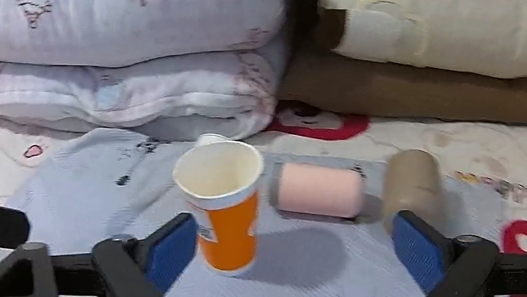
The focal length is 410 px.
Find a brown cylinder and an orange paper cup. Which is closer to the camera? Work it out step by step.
Brown cylinder: pixel (413, 186), depth ~ 45.9 cm
Orange paper cup: pixel (218, 176), depth ~ 41.1 cm
Compare the depths: 41.1 < 45.9
Closer: orange paper cup
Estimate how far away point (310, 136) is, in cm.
70.2
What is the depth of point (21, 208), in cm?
49.5
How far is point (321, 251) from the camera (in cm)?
46.6
